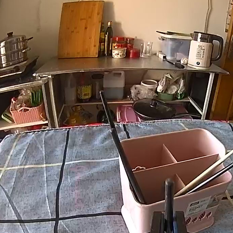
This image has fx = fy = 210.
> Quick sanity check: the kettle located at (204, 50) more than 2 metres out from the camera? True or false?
False
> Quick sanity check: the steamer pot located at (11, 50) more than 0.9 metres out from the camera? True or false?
True
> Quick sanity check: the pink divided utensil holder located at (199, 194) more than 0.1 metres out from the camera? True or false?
True
